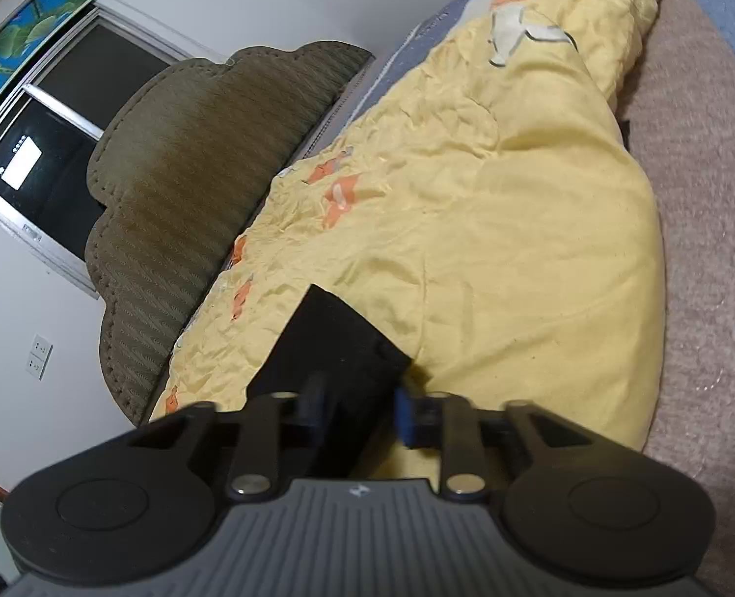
- which farther the spot at x=383, y=9 vs the spot at x=128, y=217: the spot at x=383, y=9
- the spot at x=158, y=105 range from camera: 1.21 meters
- distance from the spot at x=158, y=105 to the spot at x=223, y=246: 0.70 meters
- the spot at x=268, y=90 observed depth: 1.42 meters
- the spot at x=65, y=450 z-depth: 1.06 meters
- lens-to-spot at x=179, y=206 distance: 1.27 meters
